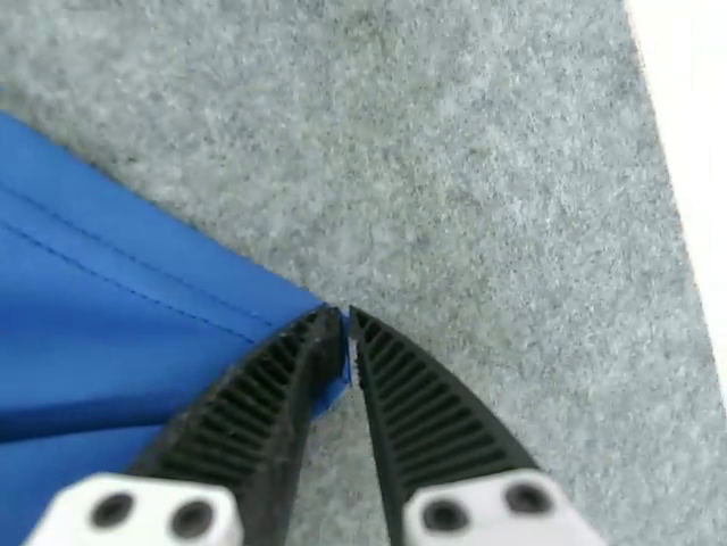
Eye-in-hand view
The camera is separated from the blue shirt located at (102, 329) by 109 mm.
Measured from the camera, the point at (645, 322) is 194 mm away.
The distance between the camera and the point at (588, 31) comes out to 176 mm.
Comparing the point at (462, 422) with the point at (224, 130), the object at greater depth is the point at (224, 130).
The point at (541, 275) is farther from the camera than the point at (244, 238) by 44 mm.
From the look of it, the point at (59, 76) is 108 mm from the camera.
